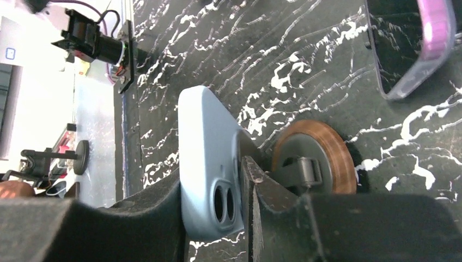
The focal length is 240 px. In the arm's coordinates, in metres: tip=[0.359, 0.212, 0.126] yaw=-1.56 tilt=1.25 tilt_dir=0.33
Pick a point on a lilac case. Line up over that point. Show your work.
Lilac case: pixel (437, 51)
Going straight down, the gripper lands at: (281, 169)
Gap right in the image ~ 0.111 m
Gap up in the image ~ 0.039 m
Image right, in the arm's axes = (cos(yaw), sin(yaw)) = (cos(-1.56), sin(-1.56)) = (0.011, -1.000)
Image up, in the arm's axes = (-sin(yaw), cos(yaw)) = (1.000, 0.011)
Move = gap right * image right + gap up * image up = 0.111 * (0.011, -1.000) + 0.039 * (1.000, 0.011) = (0.040, -0.111) m
Goal = tip + move = (0.359, 0.212) + (0.040, -0.111) = (0.399, 0.101) m
Distance to move = sqrt(0.040**2 + (-0.111)**2) = 0.118 m
Lined up already (within 0.02 m)? 0.118 >= 0.02, so no
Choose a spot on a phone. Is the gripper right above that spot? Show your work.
Phone: pixel (411, 32)
Going straight down, the gripper lands at: (281, 169)
Gap right in the image ~ 0.105 m
Gap up in the image ~ 0.053 m
Image right, in the arm's axes = (cos(yaw), sin(yaw)) = (cos(-1.56), sin(-1.56)) = (0.011, -1.000)
Image up, in the arm's axes = (-sin(yaw), cos(yaw)) = (1.000, 0.011)
Move = gap right * image right + gap up * image up = 0.105 * (0.011, -1.000) + 0.053 * (1.000, 0.011) = (0.054, -0.104) m
Goal = tip + move = (0.359, 0.212) + (0.054, -0.104) = (0.413, 0.108) m
Distance to move = sqrt(0.054**2 + (-0.104)**2) = 0.117 m
Lined up (within 0.02 m)? 0.117 >= 0.02, so no
